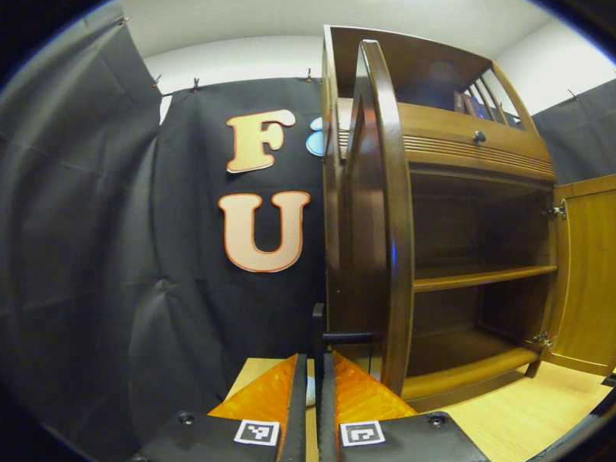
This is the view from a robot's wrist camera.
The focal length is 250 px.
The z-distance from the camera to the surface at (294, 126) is 91.1cm.
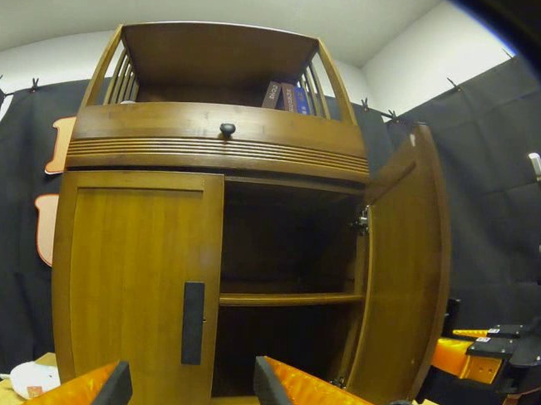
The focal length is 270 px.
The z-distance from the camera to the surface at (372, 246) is 45.4cm.
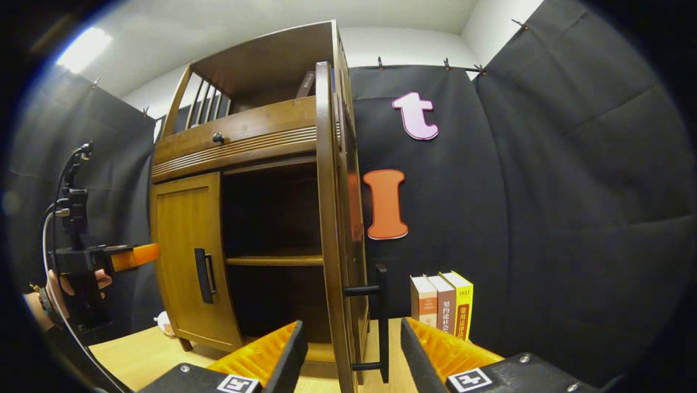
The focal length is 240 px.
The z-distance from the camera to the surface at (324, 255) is 14.9cm.
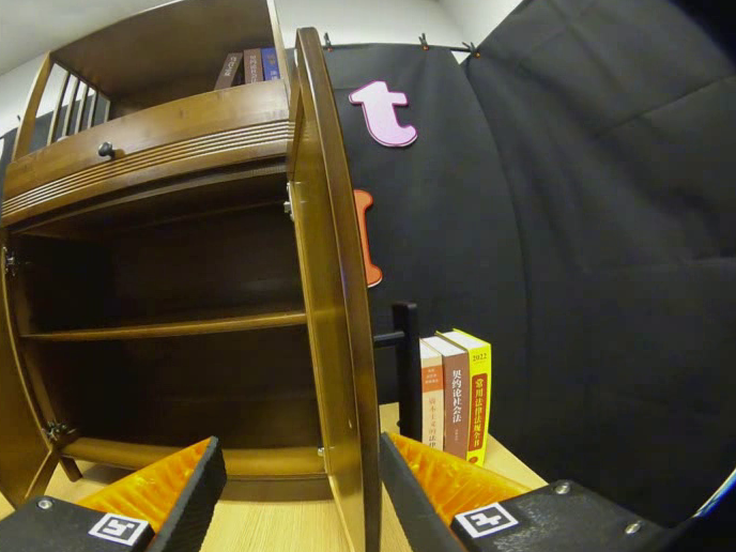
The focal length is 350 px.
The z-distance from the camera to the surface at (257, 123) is 43.8cm.
